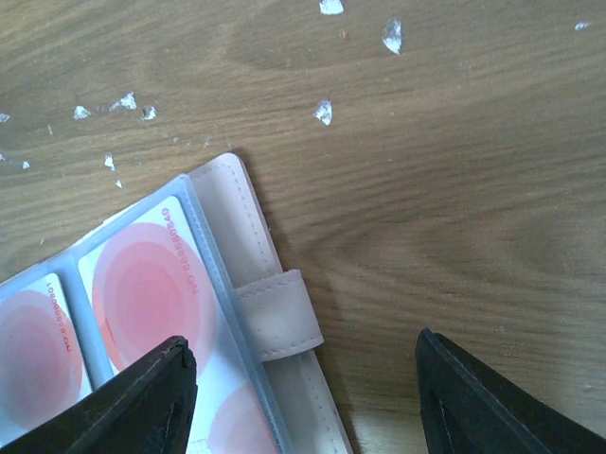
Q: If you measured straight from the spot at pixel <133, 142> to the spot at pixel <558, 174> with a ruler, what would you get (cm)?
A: 13.3 centimeters
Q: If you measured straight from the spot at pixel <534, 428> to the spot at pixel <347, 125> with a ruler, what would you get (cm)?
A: 8.1 centimeters
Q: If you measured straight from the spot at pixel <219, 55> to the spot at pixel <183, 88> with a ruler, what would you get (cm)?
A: 1.7 centimeters
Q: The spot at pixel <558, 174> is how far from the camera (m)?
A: 0.086 meters
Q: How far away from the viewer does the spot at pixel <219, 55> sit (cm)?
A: 12.1 centimeters
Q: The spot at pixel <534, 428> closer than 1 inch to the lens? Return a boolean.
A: false
